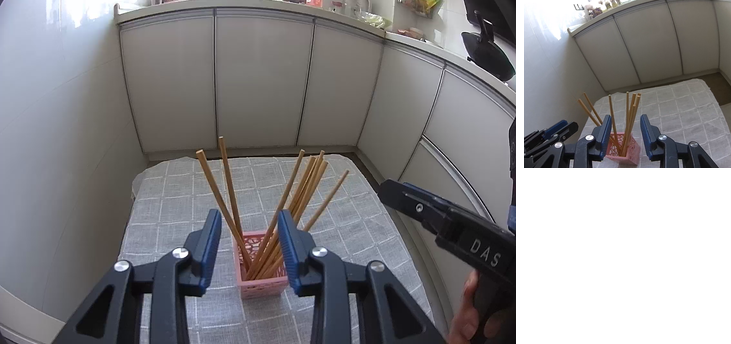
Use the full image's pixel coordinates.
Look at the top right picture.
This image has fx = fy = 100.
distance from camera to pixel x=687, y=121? Around 11.7 in.
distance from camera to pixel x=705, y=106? Around 11.7 in.
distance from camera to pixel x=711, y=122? Around 9.7 in.
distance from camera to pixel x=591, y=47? Around 31.4 in.
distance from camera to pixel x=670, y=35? Around 25.9 in.
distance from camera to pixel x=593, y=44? Around 30.6 in.
